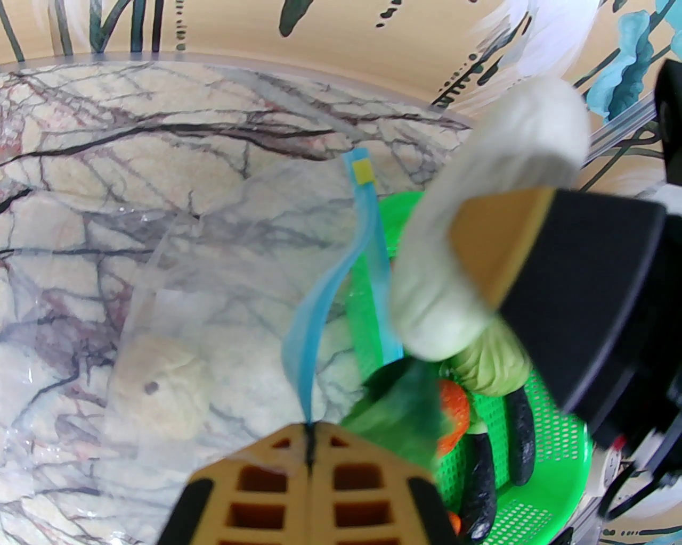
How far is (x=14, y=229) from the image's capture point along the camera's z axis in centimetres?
22.3

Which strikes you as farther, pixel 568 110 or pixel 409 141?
pixel 409 141

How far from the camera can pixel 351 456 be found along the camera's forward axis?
0.231ft

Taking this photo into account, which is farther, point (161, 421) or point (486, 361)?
point (486, 361)

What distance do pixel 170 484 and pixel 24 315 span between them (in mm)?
177

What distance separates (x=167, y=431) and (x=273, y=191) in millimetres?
226

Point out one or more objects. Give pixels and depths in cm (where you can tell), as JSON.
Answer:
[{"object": "zipper", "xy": [315, 314]}, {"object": "zip-top bag", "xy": [159, 276], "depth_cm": 26.3}]

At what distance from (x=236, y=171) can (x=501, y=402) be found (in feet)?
1.230

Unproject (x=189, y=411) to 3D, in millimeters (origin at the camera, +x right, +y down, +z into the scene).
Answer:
(-90, 112, 239)

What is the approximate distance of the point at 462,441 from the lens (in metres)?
0.293

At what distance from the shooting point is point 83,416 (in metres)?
0.206

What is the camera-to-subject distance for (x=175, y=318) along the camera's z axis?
0.258 meters

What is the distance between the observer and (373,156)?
1.253 feet

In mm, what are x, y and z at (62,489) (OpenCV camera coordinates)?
(-195, 179, 175)

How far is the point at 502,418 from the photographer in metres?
0.330

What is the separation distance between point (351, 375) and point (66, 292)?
0.247 m

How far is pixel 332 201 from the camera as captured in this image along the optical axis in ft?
1.123
